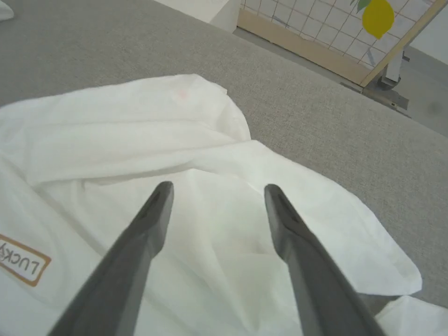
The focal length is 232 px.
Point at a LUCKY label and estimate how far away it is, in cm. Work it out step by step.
Pixel: (19, 260)
Endpoints: (9, 271), (25, 244)
Apparent span = √((25 - 9)² + (271 - 244)²) = 31 px
Real span ≈ 2.2 cm
Distance from the camera = focal length × real span / apparent span = 232 × 2.2 / 31 = 16.5 cm
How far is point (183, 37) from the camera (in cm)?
26.7
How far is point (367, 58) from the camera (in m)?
0.661
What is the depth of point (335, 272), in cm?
6.4
